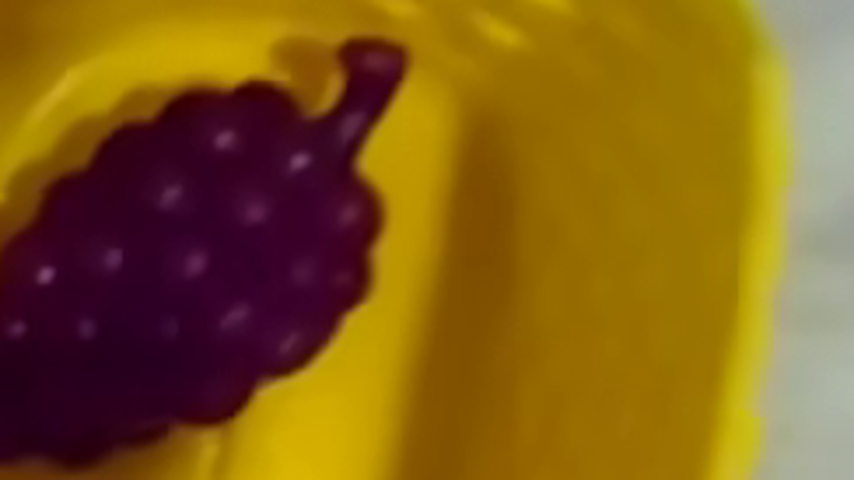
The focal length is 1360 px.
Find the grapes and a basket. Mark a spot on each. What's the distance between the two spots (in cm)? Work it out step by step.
Grapes: pixel (166, 271), depth ≈ 27.7 cm
Basket: pixel (659, 271), depth ≈ 26.3 cm
Gap across the image ≈ 9.9 cm
Depth gap = 27.7 - 26.3 = 1.4 cm
Straight-line distance = √(gap across the image² + depth gap²) = √(9.9² + 1.4²) = 10.0 cm
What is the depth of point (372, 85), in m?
0.29
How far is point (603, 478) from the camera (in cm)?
27.5
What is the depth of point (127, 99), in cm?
32.4
